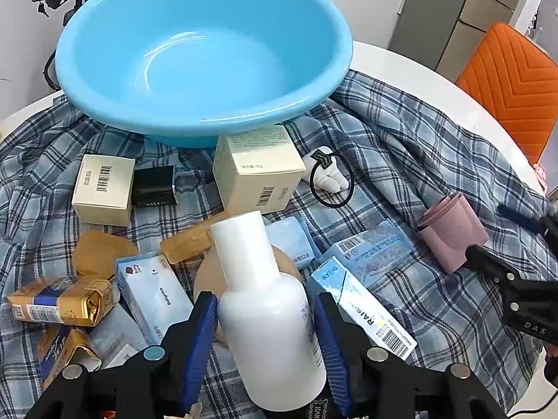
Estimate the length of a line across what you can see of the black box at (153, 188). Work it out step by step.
Physical span ≈ 3.6 cm
Endpoints: (152, 167), (154, 206)
Span in pixels = √((154 - 152)² + (206 - 167)²) = 39 px
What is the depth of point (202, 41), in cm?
33.9
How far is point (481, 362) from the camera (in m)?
0.200
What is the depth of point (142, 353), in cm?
7.6
